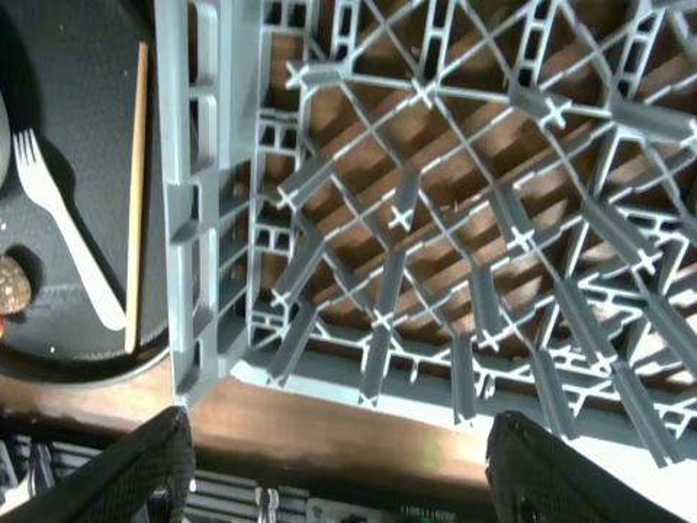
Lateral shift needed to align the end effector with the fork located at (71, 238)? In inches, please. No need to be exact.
8 inches to the left.
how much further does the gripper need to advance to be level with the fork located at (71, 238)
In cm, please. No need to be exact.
26 centimeters.
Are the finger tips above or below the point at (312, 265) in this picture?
Below.
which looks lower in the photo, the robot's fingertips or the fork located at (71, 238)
The robot's fingertips.
